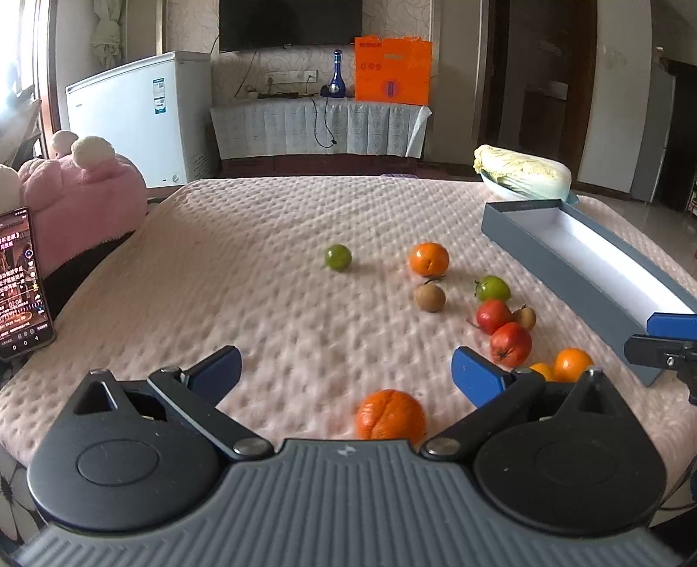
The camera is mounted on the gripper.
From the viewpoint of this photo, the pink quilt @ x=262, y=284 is 12.3 inches away.
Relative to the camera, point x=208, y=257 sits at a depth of 13.7 inches.
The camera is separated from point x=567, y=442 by 2.0 inches.
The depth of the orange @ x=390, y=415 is 6.6 inches.
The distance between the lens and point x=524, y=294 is 12.1 inches.
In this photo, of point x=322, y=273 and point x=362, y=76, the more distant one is point x=362, y=76.
